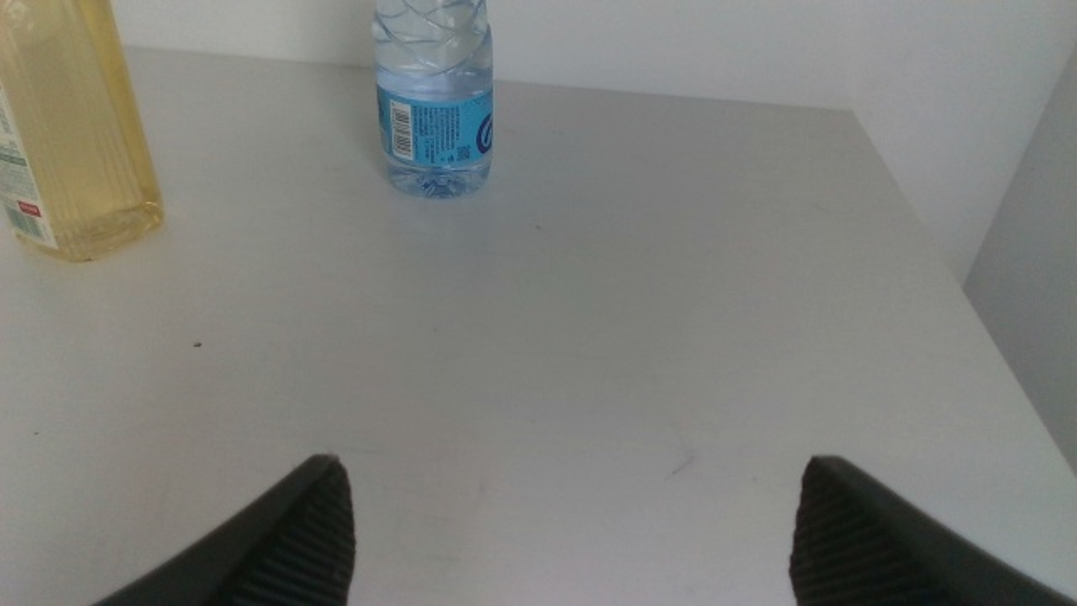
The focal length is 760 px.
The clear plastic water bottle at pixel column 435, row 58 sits 16.1 inches from the camera.
